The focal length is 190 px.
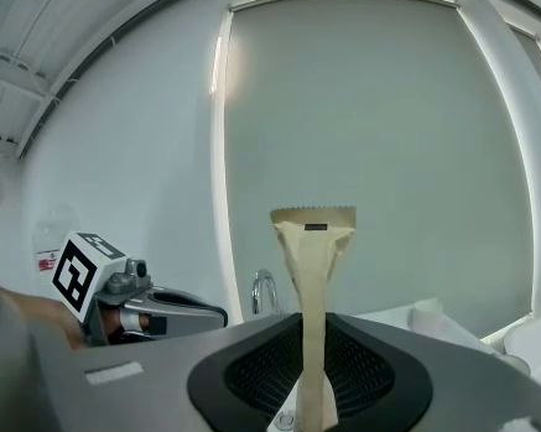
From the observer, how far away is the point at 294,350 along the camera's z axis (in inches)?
3.49

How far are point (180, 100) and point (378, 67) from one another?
88.3 cm

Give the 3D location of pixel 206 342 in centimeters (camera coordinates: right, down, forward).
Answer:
(-3.0, 5.3, 7.1)

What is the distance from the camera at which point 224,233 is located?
0.780 metres

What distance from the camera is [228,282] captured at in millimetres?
749

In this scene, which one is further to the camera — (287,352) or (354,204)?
(354,204)

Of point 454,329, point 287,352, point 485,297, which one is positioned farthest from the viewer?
point 485,297

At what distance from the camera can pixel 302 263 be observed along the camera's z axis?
103 mm

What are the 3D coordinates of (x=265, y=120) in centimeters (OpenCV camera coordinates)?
(-3.3, -40.4, 76.6)

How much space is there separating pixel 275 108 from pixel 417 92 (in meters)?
0.653

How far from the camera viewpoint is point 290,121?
0.735m

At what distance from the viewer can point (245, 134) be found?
2.584 feet

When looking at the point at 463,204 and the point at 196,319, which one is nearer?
the point at 196,319

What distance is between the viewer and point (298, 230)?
0.363 feet

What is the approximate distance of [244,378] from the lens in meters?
0.063

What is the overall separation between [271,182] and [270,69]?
0.562 metres

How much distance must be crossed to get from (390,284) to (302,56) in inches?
43.29

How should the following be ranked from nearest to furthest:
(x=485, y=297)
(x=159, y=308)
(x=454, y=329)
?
(x=159, y=308) → (x=454, y=329) → (x=485, y=297)

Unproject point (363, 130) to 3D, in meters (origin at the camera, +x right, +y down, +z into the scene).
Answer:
(0.356, -0.351, 0.651)

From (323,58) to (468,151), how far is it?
2.623ft

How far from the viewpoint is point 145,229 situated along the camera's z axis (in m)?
0.726

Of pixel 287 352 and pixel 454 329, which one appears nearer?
pixel 287 352

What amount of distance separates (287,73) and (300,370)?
1.000 m
